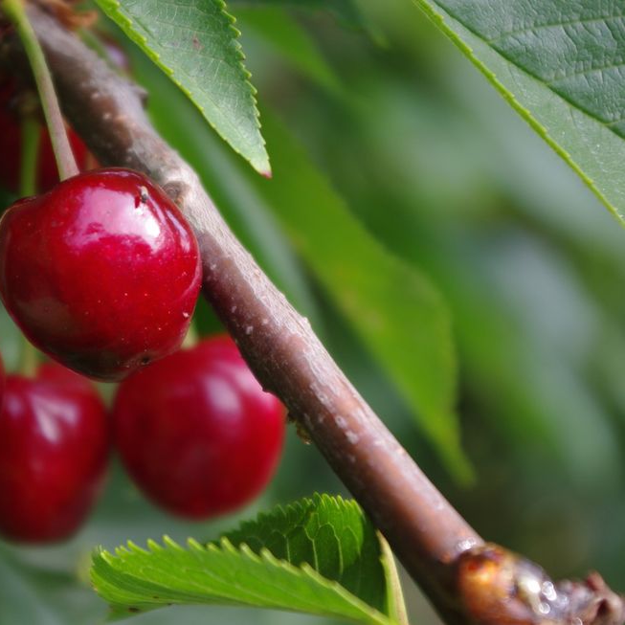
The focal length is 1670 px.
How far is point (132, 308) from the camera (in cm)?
17.4
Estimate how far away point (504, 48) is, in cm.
18.7
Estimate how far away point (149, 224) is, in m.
0.173
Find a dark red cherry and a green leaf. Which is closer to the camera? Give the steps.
Dark red cherry: pixel (99, 272), depth ≈ 17.3 cm
Green leaf: pixel (370, 293), depth ≈ 27.4 cm
Depths: 17.3 < 27.4
Closer: dark red cherry
